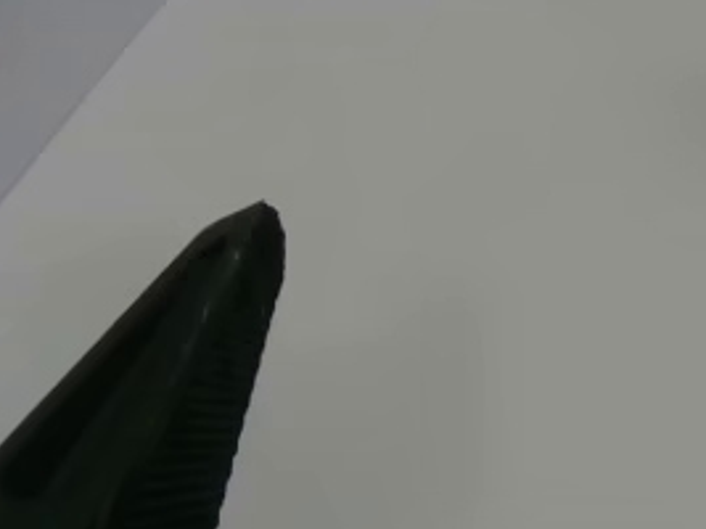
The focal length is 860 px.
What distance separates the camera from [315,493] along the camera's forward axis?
0.283 meters

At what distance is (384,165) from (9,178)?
6.90 inches

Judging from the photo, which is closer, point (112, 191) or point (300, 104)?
point (112, 191)

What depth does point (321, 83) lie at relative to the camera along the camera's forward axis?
0.476 metres

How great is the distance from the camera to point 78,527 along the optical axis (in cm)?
7.4

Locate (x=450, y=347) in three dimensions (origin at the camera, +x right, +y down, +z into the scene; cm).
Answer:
(3.7, 3.1, 31.8)

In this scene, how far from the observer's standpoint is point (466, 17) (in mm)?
509

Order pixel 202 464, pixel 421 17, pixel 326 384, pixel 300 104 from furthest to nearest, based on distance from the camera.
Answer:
pixel 421 17 → pixel 300 104 → pixel 326 384 → pixel 202 464

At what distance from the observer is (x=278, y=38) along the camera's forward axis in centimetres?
51.9

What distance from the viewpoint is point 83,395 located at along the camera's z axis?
0.288 feet

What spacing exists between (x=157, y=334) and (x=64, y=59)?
415mm

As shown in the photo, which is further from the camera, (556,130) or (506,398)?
(556,130)

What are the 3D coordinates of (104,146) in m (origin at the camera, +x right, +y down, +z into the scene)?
(-0.119, -0.058, 0.458)

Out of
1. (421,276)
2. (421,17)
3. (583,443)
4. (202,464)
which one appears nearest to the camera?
(202,464)

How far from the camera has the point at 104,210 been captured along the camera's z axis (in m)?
0.419

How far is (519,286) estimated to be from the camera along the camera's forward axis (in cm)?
33.6

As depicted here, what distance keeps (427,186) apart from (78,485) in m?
0.324

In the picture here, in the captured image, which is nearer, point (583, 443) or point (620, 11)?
point (583, 443)

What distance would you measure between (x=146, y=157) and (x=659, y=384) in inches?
10.86

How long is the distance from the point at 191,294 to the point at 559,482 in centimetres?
19.8

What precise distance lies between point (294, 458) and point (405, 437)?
0.037 meters

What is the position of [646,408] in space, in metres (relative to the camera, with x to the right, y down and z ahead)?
(0.101, 0.050, 0.282)

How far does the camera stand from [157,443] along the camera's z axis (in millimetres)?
85
